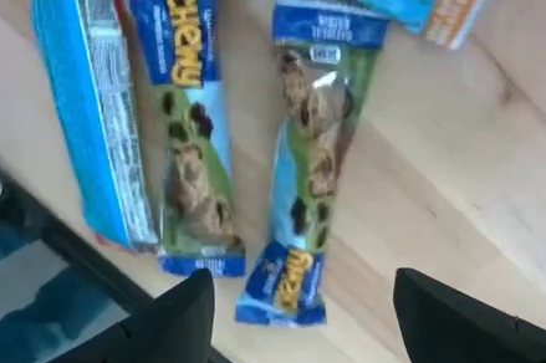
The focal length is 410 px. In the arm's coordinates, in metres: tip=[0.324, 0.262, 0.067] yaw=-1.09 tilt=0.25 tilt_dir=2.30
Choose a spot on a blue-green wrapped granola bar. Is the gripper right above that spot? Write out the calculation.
Blue-green wrapped granola bar: pixel (307, 187)
Going straight down, the gripper lands at: (336, 213)
Error right in the image ≈ -0.011 m
Error up in the image ≈ 0.012 m
Image right, in the arm's axes = (cos(yaw), sin(yaw)) = (cos(-1.09), sin(-1.09)) = (0.462, -0.887)
Image up, in the arm's axes = (-sin(yaw), cos(yaw)) = (0.887, 0.462)
Move = error right · image right + error up · image up = -0.011 · (0.462, -0.887) + 0.012 · (0.887, 0.462) = (0.006, 0.015) m
Target = tip + move = (0.324, 0.262) + (0.006, 0.015) = (0.330, 0.277) m
Length of the move = √(0.006² + 0.015²) = 0.016 m
Lined up (within 0.02 m)? 0.016 < 0.02, so yes
